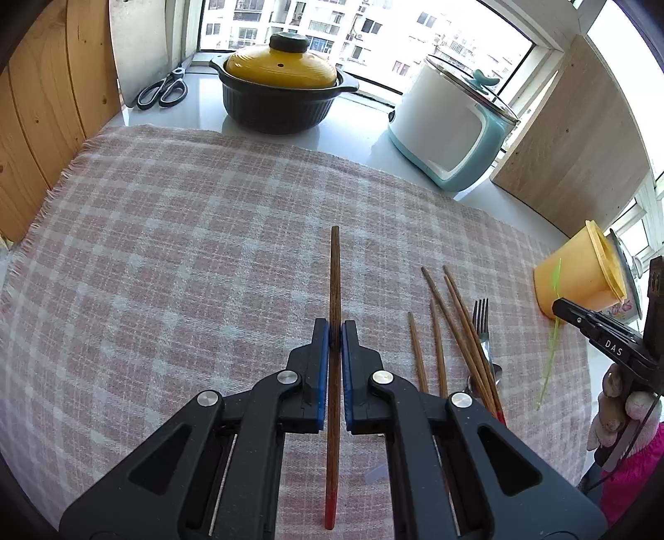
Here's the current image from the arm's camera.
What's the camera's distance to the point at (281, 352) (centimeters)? 17.9 centimeters
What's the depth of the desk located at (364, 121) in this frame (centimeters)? 37.6 centimeters
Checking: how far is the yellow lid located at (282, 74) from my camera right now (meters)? 0.218 meters
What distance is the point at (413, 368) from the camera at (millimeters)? 203 millimeters
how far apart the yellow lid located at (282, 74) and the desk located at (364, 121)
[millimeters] 193 millimeters
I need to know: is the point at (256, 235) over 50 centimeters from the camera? no
